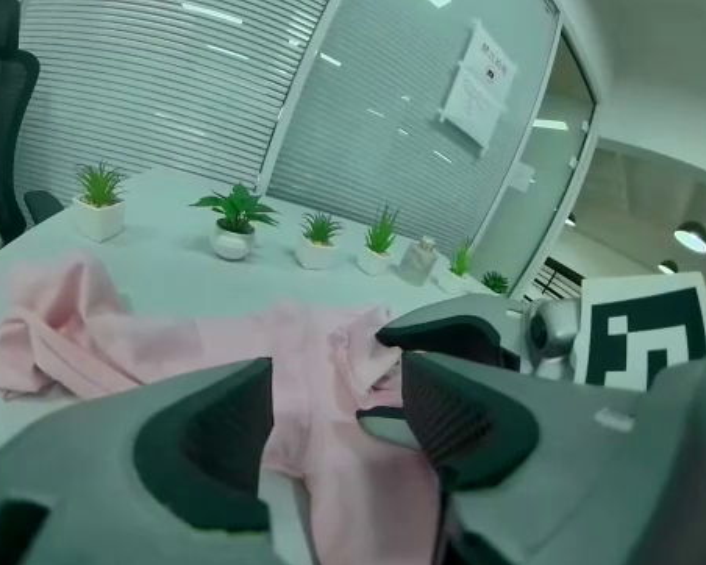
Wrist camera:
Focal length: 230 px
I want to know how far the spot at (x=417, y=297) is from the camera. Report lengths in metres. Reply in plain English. I'd estimate 0.450 m.
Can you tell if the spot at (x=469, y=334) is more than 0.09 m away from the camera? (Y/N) Y
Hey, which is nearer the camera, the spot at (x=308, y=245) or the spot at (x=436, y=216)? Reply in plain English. It looks like the spot at (x=308, y=245) is nearer.
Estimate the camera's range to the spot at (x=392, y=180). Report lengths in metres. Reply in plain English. Maybe 0.846 m.
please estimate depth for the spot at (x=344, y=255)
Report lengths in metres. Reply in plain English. Maybe 0.486 m.
